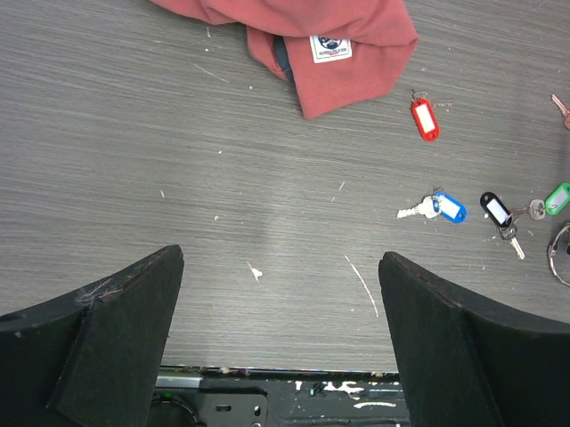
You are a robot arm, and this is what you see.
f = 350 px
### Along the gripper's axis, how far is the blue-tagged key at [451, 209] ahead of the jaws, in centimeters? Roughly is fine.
about 18 cm

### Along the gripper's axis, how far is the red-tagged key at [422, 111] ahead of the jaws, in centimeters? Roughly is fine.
about 25 cm

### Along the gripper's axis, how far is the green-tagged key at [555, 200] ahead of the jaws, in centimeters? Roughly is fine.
about 20 cm

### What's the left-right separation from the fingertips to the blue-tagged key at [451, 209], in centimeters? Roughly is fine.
right 19 cm

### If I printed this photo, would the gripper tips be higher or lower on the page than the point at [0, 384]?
higher

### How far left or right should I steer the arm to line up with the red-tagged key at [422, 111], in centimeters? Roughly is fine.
right 15 cm

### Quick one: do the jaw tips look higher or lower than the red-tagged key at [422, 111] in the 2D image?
lower

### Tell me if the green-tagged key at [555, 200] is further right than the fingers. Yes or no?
yes

